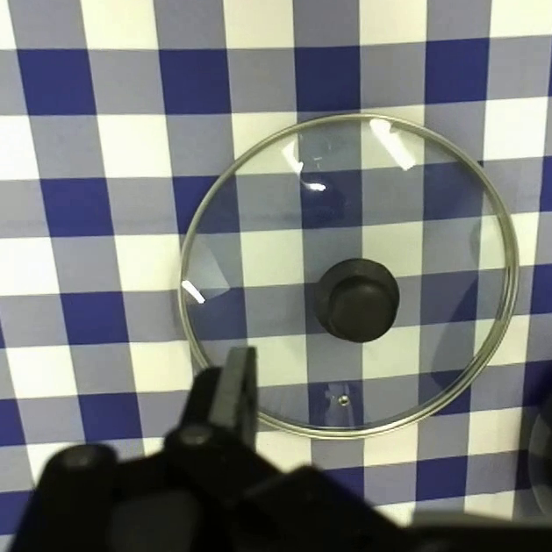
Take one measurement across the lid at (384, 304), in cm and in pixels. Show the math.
True size ~ 25.4 cm
Edge pixels: (231, 166), (470, 382)
Size in the image = sqrt((470 - 231)**2 + (382 - 166)**2) = 322 px
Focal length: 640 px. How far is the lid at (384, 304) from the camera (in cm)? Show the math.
Distance from the camera = focal length * true size / size in the image = 640 * 25.4 / 322 = 50.5 cm
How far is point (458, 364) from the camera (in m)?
0.521
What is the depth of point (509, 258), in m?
0.493
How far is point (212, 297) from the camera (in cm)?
48.1
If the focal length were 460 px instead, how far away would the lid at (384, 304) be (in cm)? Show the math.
Distance from the camera = focal length * true size / size in the image = 460 * 25.4 / 322 = 36.3 cm
